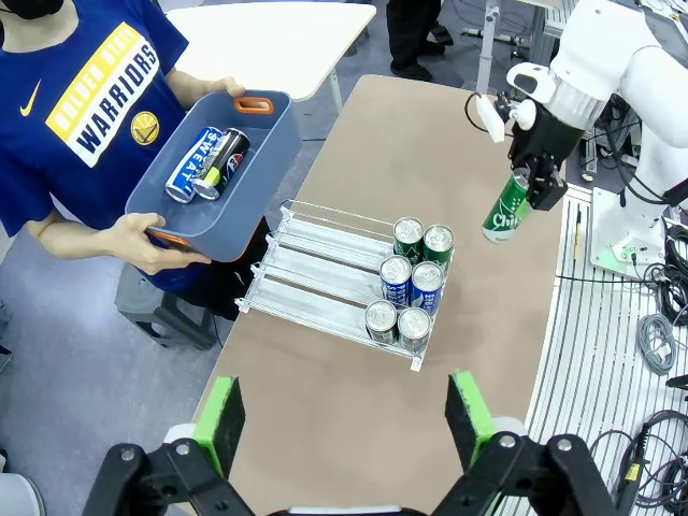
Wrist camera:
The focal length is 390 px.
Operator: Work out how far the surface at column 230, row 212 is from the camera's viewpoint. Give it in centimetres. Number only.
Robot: 51
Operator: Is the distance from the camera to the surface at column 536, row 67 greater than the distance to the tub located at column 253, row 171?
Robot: No.
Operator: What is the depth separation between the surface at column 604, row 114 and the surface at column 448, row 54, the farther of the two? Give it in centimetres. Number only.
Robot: 71
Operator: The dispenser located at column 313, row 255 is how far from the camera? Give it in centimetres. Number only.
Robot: 80
